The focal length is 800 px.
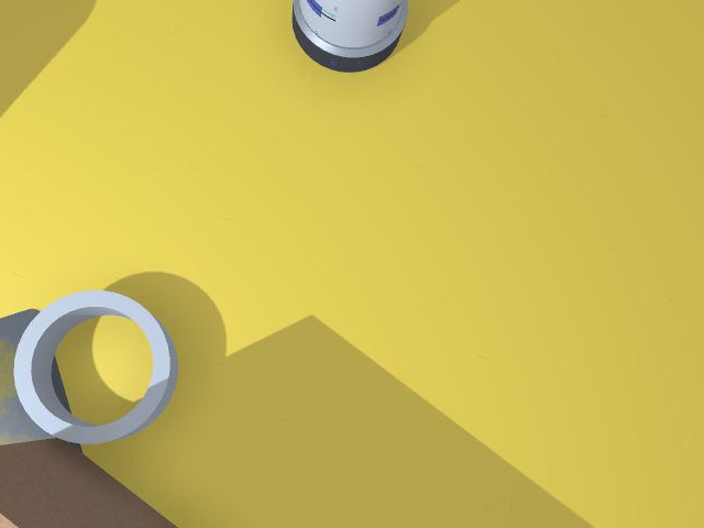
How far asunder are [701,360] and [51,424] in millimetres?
459

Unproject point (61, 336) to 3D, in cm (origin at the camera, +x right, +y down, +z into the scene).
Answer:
(-20.0, 4.9, 54.2)

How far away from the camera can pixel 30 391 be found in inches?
19.50

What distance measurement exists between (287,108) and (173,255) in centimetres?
14.0

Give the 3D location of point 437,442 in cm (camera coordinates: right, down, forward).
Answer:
(6.0, 12.6, 56.5)

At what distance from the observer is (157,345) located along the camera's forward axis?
50.9 centimetres

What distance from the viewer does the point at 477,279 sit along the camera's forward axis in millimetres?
589

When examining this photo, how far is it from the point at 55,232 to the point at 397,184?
0.250m

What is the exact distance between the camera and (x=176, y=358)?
1.803 feet

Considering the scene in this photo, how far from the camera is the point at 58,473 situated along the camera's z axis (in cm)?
44.5

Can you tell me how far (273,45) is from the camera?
60.6 cm

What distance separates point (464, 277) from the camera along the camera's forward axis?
1.931 ft

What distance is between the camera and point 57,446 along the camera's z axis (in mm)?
505

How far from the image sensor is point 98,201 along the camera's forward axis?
57.0 centimetres

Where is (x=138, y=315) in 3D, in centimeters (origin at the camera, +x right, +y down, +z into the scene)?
(-13.8, 3.3, 51.1)

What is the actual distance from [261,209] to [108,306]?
13.4 centimetres
